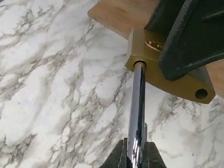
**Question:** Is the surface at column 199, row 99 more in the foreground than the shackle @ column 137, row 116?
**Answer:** No.

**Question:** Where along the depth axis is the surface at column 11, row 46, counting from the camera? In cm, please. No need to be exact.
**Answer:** 72

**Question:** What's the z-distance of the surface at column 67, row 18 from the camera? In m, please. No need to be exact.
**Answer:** 0.78

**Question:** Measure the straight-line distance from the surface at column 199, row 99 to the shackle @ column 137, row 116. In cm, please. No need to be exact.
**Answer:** 5

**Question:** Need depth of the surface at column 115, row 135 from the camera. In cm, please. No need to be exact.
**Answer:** 59

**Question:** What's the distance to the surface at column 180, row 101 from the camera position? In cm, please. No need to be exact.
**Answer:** 63

